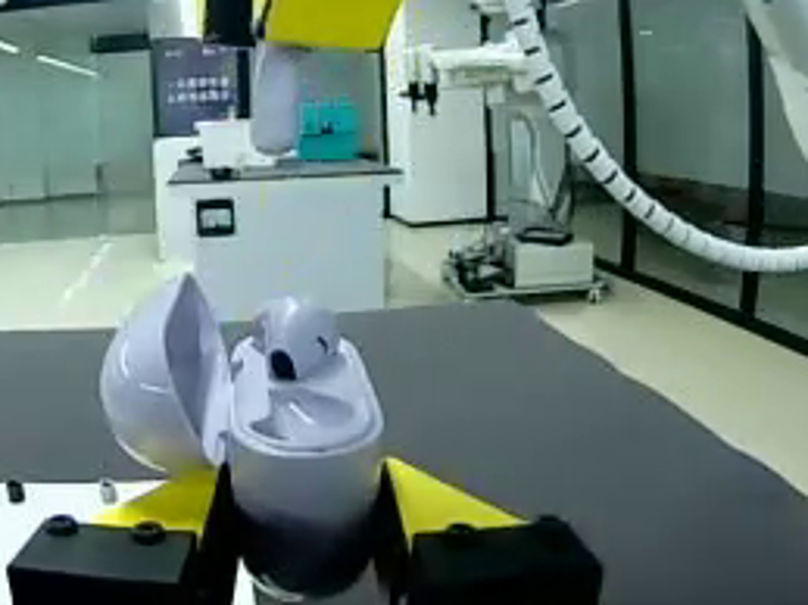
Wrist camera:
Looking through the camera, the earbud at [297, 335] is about 11 cm away.
